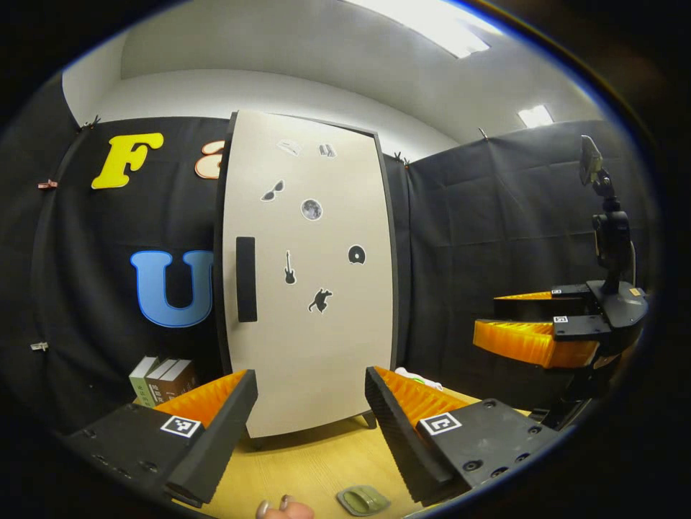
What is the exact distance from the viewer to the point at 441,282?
1.127 metres

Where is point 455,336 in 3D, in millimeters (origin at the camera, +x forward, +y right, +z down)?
(984, 556, 414)

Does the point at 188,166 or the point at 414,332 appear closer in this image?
the point at 188,166

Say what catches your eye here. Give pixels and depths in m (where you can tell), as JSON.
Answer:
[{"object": "wooden table", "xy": [310, 469]}, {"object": "small green dish", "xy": [363, 500]}, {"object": "cabinet", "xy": [310, 287], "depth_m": 0.448}, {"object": "ceiling light", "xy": [432, 21]}]

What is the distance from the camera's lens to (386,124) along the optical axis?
143.7 centimetres

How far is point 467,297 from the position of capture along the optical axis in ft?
3.238

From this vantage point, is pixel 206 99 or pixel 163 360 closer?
pixel 163 360

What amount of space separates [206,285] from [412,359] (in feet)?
3.666

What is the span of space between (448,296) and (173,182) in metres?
1.386

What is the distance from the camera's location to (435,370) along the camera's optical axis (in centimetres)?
101.6

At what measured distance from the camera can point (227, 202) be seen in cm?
37.0

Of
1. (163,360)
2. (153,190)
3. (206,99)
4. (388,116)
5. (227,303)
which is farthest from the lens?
(388,116)

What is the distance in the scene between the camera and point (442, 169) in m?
1.178

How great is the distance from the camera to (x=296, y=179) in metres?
0.456

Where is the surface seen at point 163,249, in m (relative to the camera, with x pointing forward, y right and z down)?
(0.649, -0.657, -0.047)

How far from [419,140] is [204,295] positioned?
6.386ft

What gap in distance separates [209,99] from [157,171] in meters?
0.605

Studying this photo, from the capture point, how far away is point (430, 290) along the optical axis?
117.5 cm
